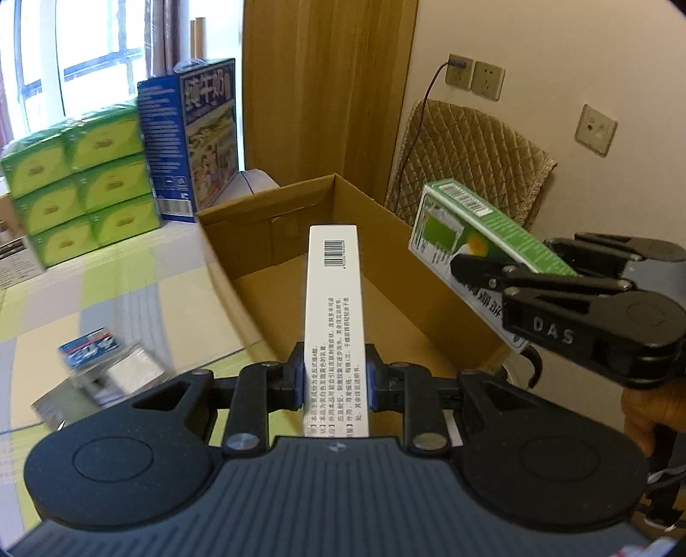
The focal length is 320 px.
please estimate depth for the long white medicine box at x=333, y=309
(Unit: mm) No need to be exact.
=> Estimated at 141 mm.
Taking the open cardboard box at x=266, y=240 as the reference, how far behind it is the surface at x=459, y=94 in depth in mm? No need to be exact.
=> 250 mm farther.
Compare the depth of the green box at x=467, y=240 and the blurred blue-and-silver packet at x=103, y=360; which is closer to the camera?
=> The green box, by the look of it.
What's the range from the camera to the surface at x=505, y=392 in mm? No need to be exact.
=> The depth is 80 mm.
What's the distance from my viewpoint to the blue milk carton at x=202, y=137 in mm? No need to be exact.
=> About 497 mm from the camera.
